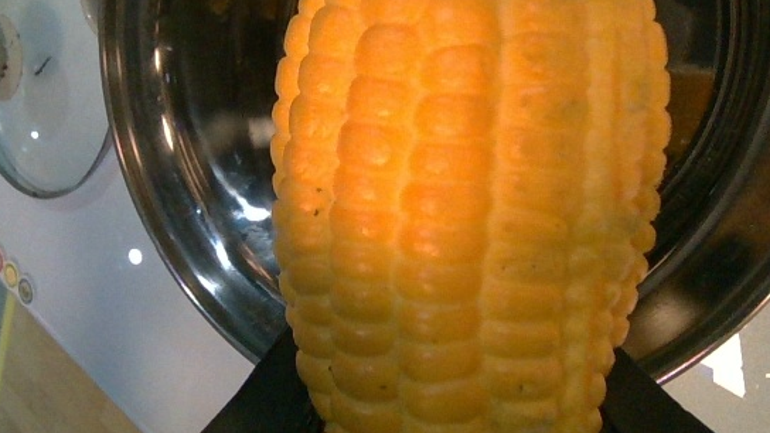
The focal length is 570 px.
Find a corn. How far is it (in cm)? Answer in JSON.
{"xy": [472, 119], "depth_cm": 6.2}
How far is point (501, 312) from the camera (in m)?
0.062
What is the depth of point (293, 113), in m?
0.071
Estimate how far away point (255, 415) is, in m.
0.063
